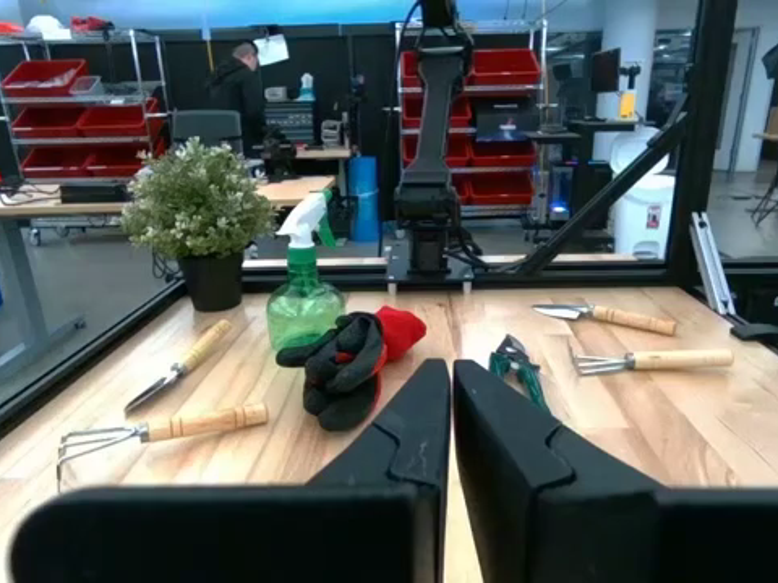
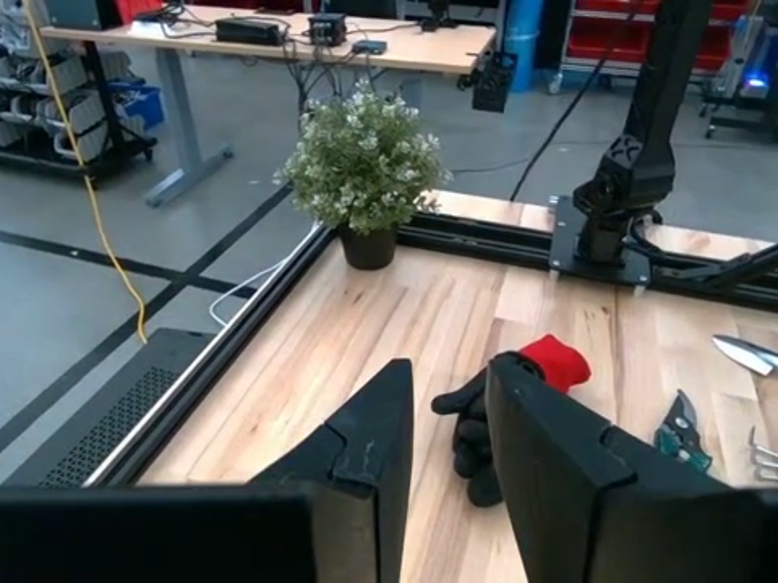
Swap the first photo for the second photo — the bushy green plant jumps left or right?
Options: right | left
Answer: right
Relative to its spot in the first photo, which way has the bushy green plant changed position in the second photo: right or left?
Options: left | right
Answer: right
